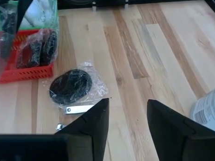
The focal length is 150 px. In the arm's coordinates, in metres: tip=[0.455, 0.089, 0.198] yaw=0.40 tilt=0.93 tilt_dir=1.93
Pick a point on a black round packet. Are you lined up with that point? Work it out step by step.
Black round packet: pixel (72, 86)
Spot straight below the gripper: (114, 147)
Offset right in the image: about -0.095 m
Offset up in the image: about 0.122 m
Image right, in the arm's axes = (cos(yaw), sin(yaw)) = (cos(0.40), sin(0.40)) = (0.921, 0.389)
Image up, in the arm's axes = (-sin(yaw), cos(yaw)) = (-0.389, 0.921)
Move = offset right * image right + offset up * image up = -0.095 * (0.921, 0.389) + 0.122 * (-0.389, 0.921) = (-0.135, 0.075) m
New position = tip + move = (0.455, 0.089) + (-0.135, 0.075) = (0.320, 0.164) m
Distance to move = sqrt((-0.135)^2 + 0.075^2) = 0.154 m
Lined up (within 0.02 m)? 0.154 >= 0.02, so no
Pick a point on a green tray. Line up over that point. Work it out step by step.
Green tray: pixel (35, 12)
Spot straight below the gripper: (114, 147)
Offset right in the image: about -0.203 m
Offset up in the image: about 0.295 m
Image right, in the arm's axes = (cos(yaw), sin(yaw)) = (cos(0.40), sin(0.40)) = (0.921, 0.389)
Image up, in the arm's axes = (-sin(yaw), cos(yaw)) = (-0.389, 0.921)
Move = offset right * image right + offset up * image up = -0.203 * (0.921, 0.389) + 0.295 * (-0.389, 0.921) = (-0.302, 0.193) m
New position = tip + move = (0.455, 0.089) + (-0.302, 0.193) = (0.153, 0.282) m
Distance to move = sqrt((-0.302)^2 + 0.193^2) = 0.358 m
Lined up to begin with (within 0.02 m)? 0.358 >= 0.02, so no
